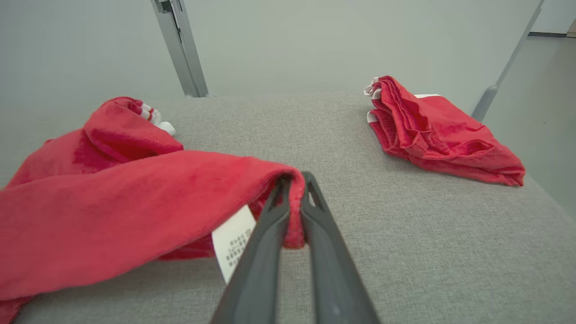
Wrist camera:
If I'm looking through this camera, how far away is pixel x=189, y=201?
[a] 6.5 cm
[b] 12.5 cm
b
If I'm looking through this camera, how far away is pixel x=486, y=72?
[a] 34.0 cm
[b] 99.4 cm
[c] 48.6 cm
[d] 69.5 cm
d
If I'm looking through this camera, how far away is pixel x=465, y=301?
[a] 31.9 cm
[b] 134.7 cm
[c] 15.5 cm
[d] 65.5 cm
c
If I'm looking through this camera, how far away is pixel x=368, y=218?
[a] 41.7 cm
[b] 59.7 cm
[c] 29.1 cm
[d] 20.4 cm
d
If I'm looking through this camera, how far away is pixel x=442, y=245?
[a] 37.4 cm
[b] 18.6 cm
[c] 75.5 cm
b
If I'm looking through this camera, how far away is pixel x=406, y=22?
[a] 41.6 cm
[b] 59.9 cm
b
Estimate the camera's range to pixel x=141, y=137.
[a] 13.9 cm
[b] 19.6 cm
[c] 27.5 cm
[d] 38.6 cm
b
